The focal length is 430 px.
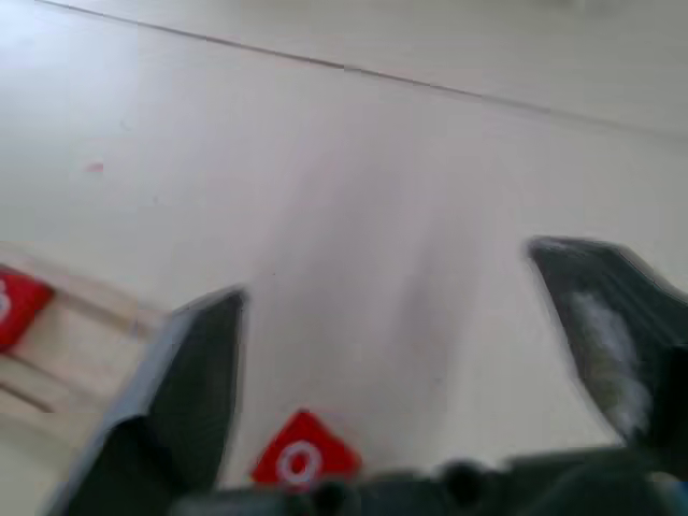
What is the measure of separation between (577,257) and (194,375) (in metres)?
0.074

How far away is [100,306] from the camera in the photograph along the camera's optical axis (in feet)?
0.569

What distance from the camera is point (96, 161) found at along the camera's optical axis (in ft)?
0.698

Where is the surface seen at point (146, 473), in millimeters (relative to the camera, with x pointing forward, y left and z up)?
(64, 29, -33)

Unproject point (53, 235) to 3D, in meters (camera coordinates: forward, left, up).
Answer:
(0.189, 0.129, 0.010)

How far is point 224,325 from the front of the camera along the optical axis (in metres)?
0.088

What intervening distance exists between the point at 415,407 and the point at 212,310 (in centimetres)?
9.8

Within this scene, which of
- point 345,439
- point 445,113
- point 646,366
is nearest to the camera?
point 646,366

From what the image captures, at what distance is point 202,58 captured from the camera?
24.7cm

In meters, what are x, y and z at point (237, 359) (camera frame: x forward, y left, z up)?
(0.093, 0.022, -0.022)

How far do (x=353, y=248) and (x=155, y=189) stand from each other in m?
0.102

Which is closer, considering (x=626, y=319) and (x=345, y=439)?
(x=626, y=319)

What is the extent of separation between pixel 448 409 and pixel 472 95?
168 mm

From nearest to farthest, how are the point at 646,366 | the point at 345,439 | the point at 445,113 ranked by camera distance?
the point at 646,366 < the point at 345,439 < the point at 445,113

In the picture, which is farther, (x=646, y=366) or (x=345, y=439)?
(x=345, y=439)

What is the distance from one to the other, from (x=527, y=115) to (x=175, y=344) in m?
0.218

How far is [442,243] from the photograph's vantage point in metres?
0.185

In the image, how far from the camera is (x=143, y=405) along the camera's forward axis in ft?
0.202

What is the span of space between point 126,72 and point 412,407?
239mm

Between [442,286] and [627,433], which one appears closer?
[627,433]

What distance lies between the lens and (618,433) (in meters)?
0.068

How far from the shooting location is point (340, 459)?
0.467 feet

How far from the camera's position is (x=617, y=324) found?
69 mm
